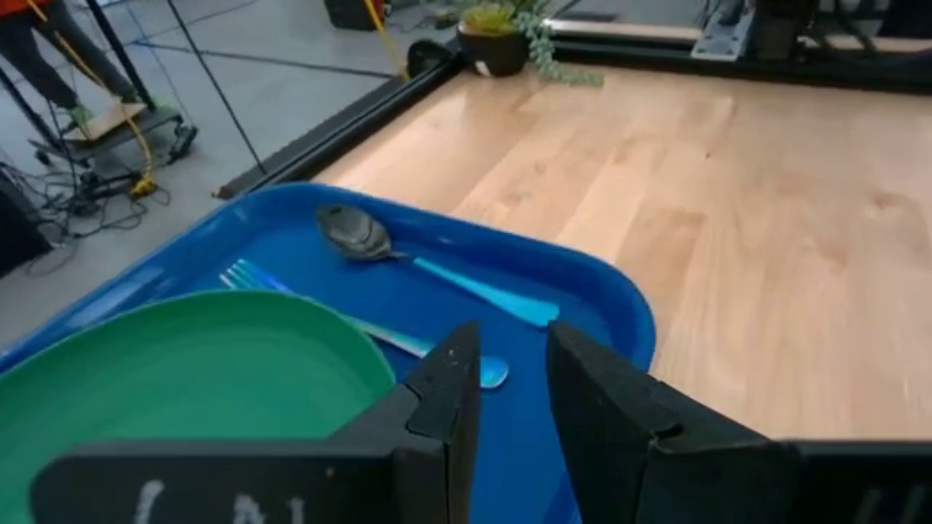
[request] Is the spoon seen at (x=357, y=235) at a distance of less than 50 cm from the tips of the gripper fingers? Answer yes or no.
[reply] Yes.
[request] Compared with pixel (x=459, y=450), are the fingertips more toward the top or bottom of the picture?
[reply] Top.
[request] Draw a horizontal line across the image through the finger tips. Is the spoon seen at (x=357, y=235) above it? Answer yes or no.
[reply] Yes.
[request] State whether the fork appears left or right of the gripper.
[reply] Left.
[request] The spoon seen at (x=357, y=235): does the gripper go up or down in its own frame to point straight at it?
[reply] Down.
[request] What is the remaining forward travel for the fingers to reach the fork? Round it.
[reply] 21 cm.
